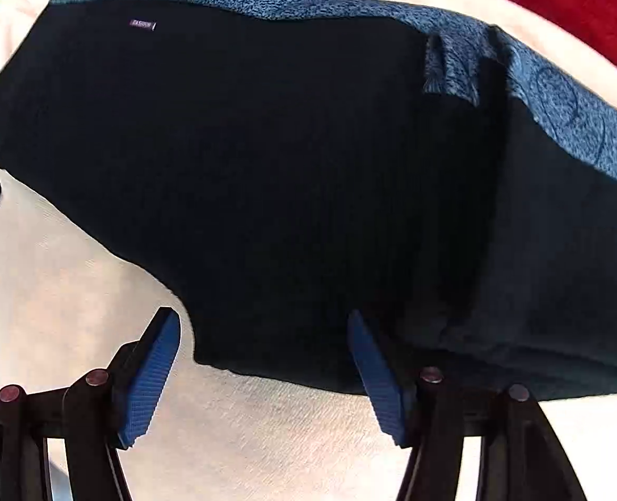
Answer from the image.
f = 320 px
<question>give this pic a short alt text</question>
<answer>robot gripper over a dark garment with blue patterned trim</answer>
<question>The pants at 270,166 — depth in mm?</question>
<answer>150</answer>
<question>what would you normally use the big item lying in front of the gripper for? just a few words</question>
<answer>wearing as clothing</answer>
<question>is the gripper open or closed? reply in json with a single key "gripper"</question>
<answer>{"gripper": "open"}</answer>
<question>Looking at this photo, what's the depth of the point at 270,450 in mm?</question>
<answer>163</answer>
